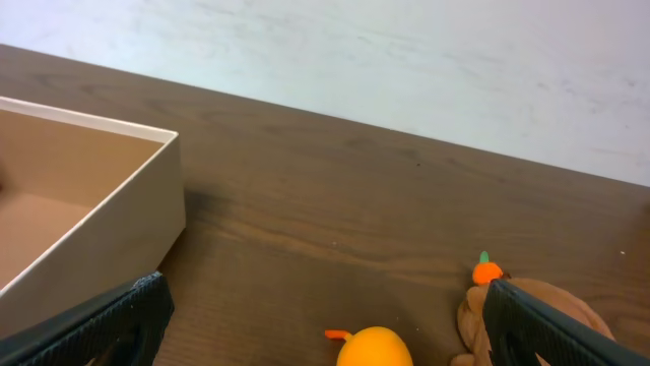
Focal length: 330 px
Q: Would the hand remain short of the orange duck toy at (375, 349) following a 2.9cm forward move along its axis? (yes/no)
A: yes
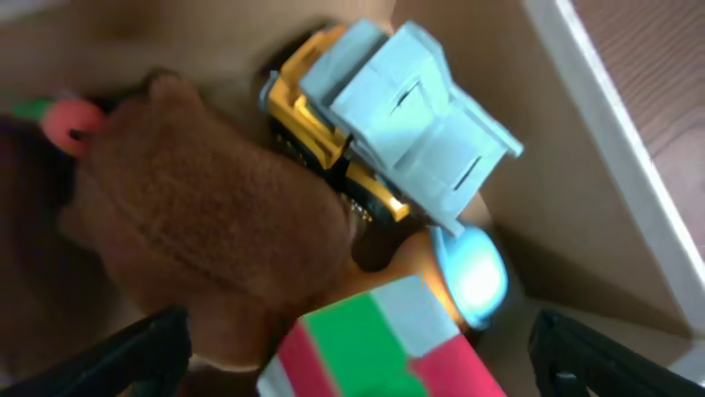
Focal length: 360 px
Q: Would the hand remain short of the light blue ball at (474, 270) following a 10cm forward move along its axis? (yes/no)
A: no
